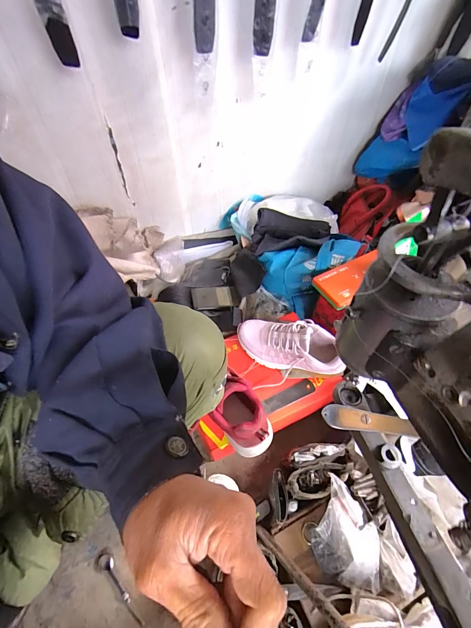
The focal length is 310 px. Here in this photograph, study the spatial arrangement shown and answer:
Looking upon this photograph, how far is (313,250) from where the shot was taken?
2.261 feet

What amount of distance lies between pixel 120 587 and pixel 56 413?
0.49 metres

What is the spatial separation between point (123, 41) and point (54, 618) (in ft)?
2.96

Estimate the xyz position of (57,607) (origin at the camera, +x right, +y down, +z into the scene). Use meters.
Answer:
(-0.295, 0.488, 0.509)

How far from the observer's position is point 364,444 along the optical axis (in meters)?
0.28

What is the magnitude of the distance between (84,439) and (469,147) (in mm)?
288

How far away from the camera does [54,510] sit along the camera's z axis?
0.997 ft

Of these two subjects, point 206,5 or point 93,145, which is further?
point 93,145

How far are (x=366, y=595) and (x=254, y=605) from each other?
0.44m

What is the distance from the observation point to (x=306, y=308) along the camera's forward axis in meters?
0.75

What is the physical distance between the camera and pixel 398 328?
7.47 inches

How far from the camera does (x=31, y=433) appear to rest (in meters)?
0.31

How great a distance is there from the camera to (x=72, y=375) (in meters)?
0.24

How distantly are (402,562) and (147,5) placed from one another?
2.845 ft

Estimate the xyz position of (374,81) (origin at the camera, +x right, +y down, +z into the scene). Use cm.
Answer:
(31.9, -53.4, 70.3)

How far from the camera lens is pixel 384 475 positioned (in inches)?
10.25

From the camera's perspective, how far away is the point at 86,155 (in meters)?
0.56

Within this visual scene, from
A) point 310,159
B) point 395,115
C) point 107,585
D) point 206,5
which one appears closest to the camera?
point 206,5

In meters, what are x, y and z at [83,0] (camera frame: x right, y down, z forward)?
(-0.205, -0.423, 0.413)

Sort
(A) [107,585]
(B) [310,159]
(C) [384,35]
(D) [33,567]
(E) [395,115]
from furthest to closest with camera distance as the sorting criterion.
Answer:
(B) [310,159] > (E) [395,115] > (C) [384,35] > (A) [107,585] > (D) [33,567]

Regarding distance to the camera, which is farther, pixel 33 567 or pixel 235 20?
pixel 235 20

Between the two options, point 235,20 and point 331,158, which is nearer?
point 235,20

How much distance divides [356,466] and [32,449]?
50.7 cm
